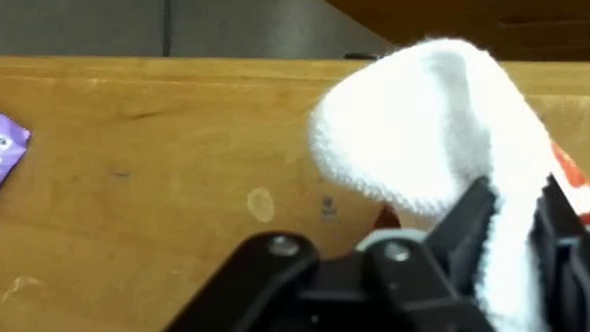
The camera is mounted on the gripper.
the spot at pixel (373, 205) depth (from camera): 31.9 cm
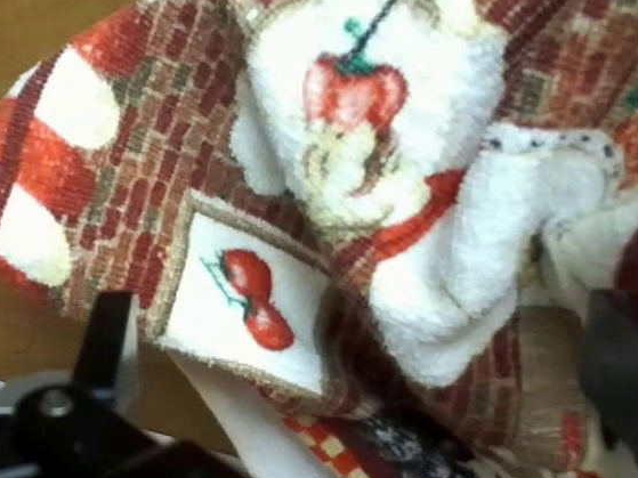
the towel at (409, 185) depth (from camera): 20.2 cm
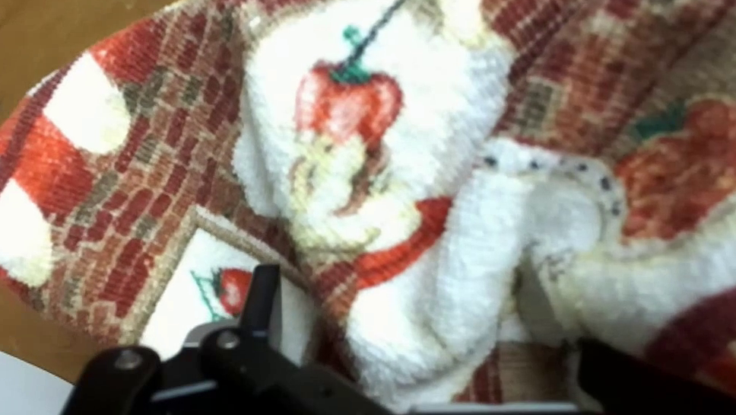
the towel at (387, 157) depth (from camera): 12.4 cm
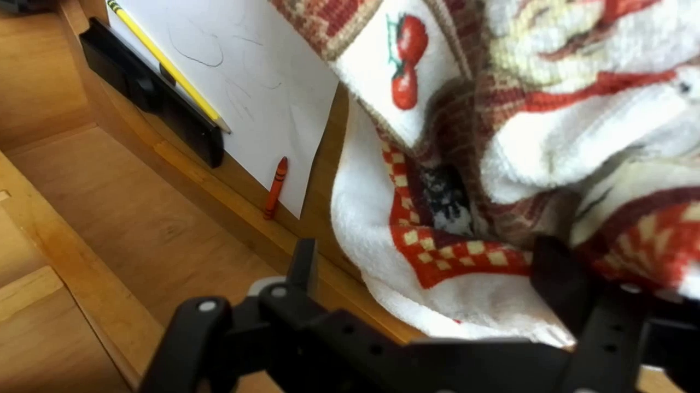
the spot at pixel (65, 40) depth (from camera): 46.1 cm
